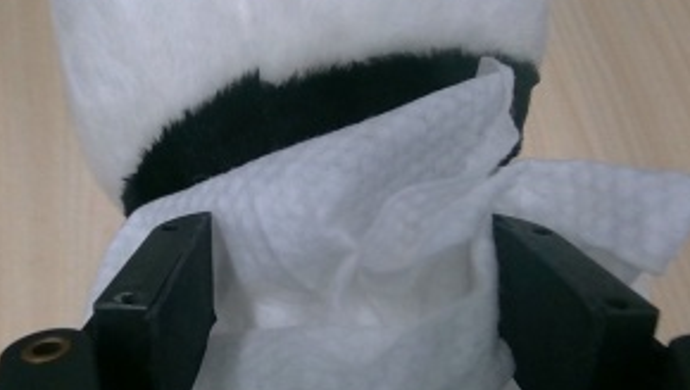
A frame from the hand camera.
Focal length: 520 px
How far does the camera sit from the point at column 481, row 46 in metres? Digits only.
0.103
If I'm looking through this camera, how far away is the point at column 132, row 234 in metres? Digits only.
0.112
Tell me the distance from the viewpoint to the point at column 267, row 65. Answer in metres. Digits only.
0.112
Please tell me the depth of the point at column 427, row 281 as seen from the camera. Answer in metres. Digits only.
0.093
